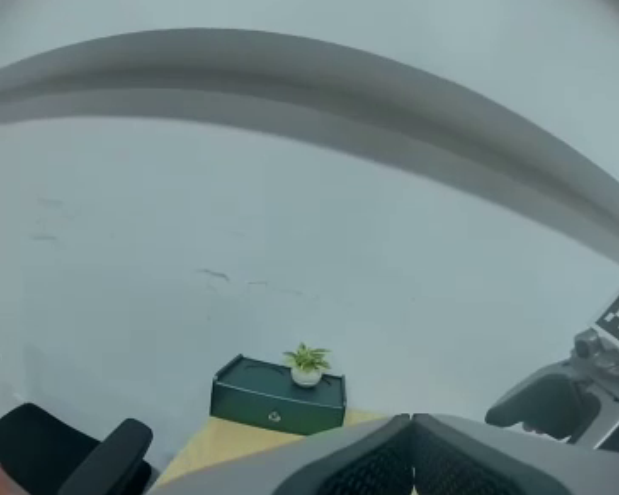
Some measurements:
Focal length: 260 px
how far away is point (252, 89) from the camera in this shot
655 mm.

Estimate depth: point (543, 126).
420 mm.

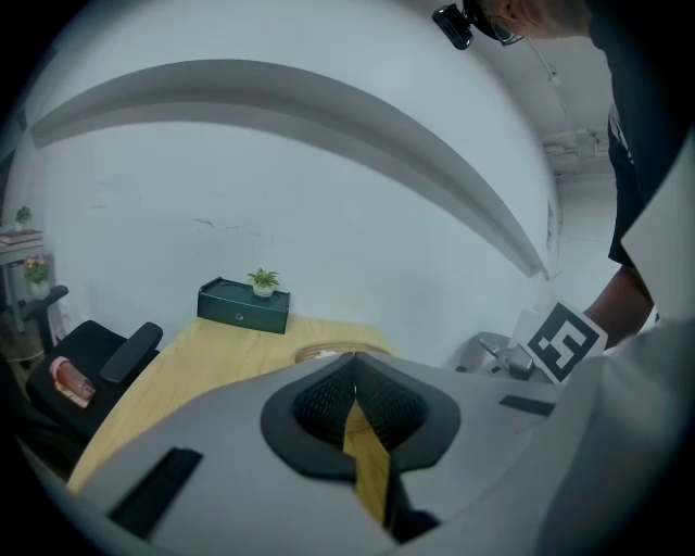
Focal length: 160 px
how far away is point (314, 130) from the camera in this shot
457 mm.

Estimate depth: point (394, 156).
574 mm.

